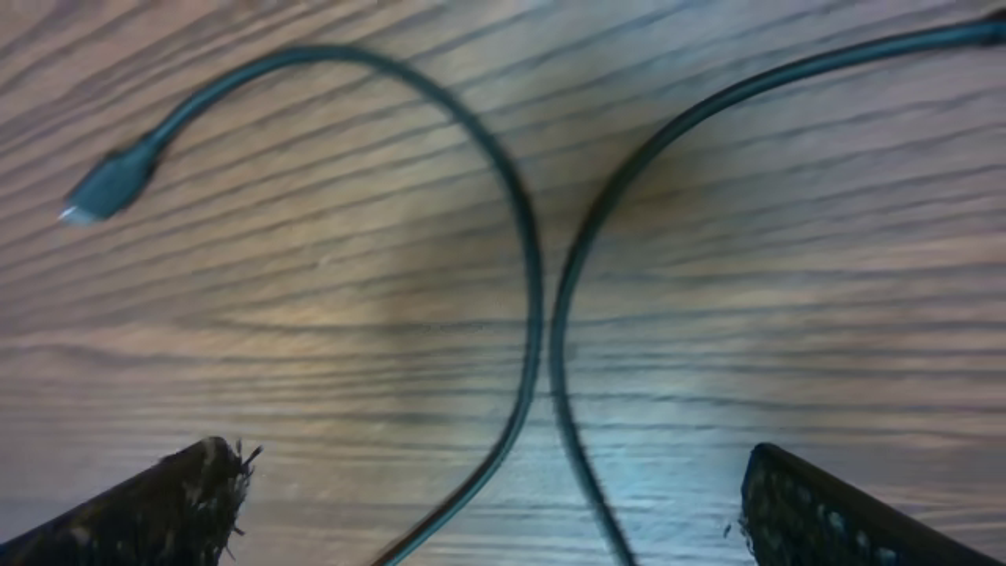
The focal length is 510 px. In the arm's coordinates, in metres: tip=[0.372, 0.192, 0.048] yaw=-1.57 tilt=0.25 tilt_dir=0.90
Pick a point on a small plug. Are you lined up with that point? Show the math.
Small plug: pixel (106, 191)
Going straight down, the gripper lands at: (537, 348)
Gap right in the image ≈ -0.138 m
Gap up in the image ≈ 0.043 m
Image right, in the arm's axes = (cos(yaw), sin(yaw)) = (cos(-1.57), sin(-1.57)) = (0.001, -1.000)
Image up, in the arm's axes = (-sin(yaw), cos(yaw)) = (1.000, 0.001)
Move = gap right * image right + gap up * image up = -0.138 * (0.001, -1.000) + 0.043 * (1.000, 0.001) = (0.043, 0.138) m
New position = tip + move = (0.372, 0.192) + (0.043, 0.138) = (0.415, 0.330) m
Length of the move = sqrt(0.043^2 + 0.138^2) = 0.145 m
Lined up (within 0.02 m)? 0.145 >= 0.02, so no
